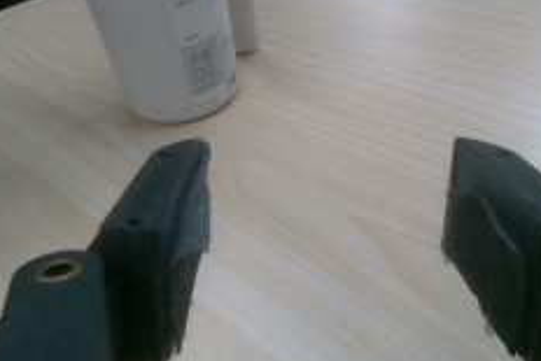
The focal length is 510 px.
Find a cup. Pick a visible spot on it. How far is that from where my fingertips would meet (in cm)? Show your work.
Where the fingertips would meet: at (321, 171), depth ≈ 11.2 cm
Cup: at (166, 26), depth ≈ 25.1 cm
Forward = object depth - fingertip depth = 25.1 - 11.2 = 13.9 cm
Right of the fingertips ≈ -6.6 cm
Down from the fingertips ≈ -6.4 cm
Total distance = sqrt(forward^2 + right^2 + down^2) = sqrt(13.9^2 + (-6.6)^2 + (-6.4)^2) = 16.7 cm
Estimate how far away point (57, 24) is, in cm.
43.7
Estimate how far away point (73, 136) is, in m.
0.293
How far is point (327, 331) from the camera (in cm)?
17.5
